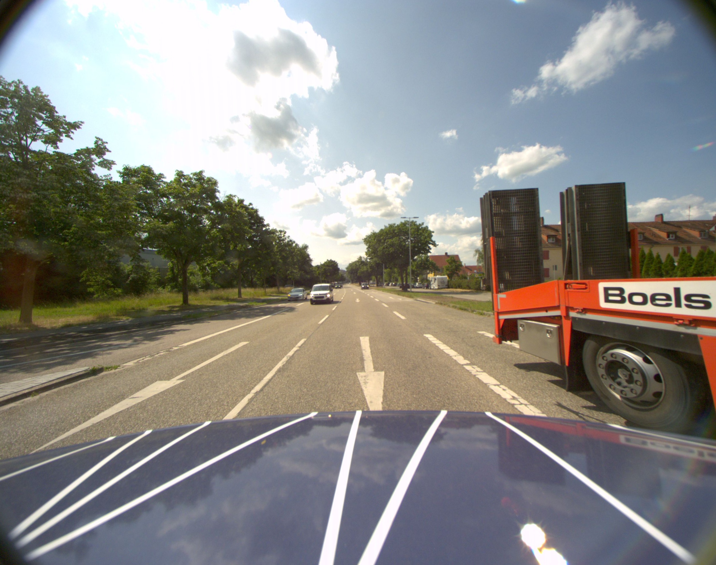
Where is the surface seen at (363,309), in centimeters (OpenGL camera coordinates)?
(31, -160, -1672)

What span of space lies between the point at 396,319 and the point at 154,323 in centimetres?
1219

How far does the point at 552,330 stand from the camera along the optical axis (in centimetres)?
318

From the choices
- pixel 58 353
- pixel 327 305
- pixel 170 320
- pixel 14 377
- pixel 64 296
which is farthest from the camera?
pixel 64 296

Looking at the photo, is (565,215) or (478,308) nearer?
(565,215)

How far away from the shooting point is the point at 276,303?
26671mm

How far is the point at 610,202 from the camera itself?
4.42 m

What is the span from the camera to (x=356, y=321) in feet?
36.9

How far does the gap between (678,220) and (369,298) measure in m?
54.7

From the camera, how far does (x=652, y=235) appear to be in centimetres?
3902

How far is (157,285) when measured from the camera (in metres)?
37.7

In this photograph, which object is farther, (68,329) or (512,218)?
(68,329)

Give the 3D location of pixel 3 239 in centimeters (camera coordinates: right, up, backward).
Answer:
(-1238, 160, -873)

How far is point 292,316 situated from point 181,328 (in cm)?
517

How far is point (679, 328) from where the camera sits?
73.9 inches

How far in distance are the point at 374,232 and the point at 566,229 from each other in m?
38.1

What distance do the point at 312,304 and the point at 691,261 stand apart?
27215 millimetres

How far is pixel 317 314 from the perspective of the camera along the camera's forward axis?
1481cm

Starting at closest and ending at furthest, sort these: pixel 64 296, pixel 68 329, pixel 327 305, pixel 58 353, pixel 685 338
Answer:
pixel 685 338 → pixel 58 353 → pixel 68 329 → pixel 327 305 → pixel 64 296

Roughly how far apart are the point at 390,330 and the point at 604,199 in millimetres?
6385

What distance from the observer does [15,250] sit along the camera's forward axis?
31.0 feet

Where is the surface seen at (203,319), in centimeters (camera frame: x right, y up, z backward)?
(-881, -191, -1419)

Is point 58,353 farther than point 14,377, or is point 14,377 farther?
point 58,353
